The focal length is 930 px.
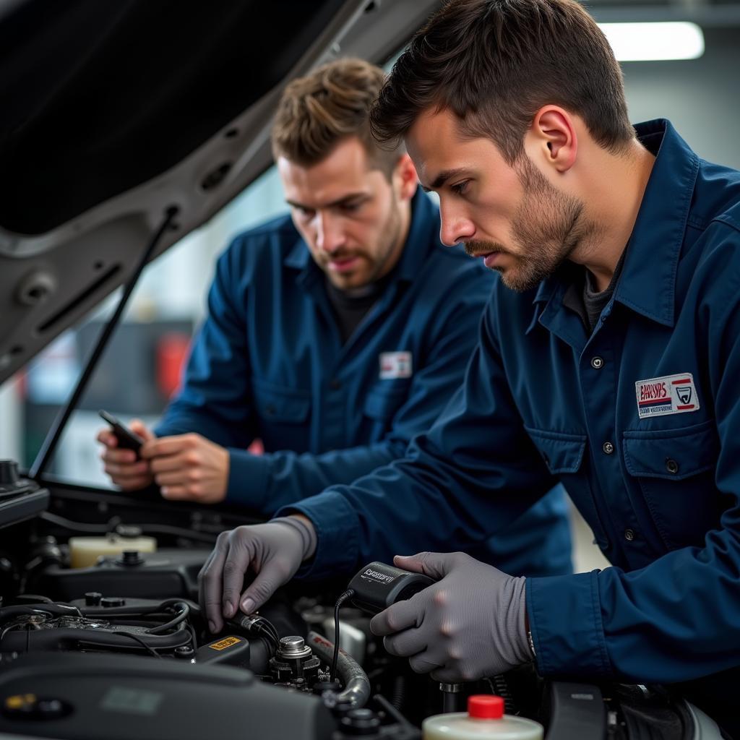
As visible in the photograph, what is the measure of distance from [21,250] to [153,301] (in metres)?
4.74

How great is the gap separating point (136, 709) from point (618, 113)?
869 mm

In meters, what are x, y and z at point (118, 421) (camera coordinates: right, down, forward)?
(-0.44, 0.09, 1.64)

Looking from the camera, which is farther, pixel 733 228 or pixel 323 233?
pixel 323 233

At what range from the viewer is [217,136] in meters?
1.60

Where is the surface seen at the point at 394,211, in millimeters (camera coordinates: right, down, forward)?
(47, -300, 1762)

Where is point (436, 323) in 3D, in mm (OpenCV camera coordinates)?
(123, -86, 1718)

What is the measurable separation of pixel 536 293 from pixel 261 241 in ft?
2.72

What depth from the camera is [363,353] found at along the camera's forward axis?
179cm

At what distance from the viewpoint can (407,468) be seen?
4.59ft

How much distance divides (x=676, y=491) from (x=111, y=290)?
3.84ft

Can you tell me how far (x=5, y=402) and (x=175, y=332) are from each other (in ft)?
4.05

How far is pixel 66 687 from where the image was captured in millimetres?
746

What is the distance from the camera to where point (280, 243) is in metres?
1.95

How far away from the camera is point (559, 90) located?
1.10m

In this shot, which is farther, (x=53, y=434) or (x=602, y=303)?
(x=53, y=434)

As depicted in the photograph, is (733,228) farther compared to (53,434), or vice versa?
(53,434)

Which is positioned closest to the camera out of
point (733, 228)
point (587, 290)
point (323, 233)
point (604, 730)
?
point (604, 730)

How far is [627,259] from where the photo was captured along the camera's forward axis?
1.13 metres

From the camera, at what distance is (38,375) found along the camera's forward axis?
6.07 metres

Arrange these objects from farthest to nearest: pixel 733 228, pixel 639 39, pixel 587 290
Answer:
pixel 639 39 → pixel 587 290 → pixel 733 228

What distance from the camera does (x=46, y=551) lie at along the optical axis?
145 centimetres

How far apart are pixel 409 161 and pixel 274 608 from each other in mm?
936
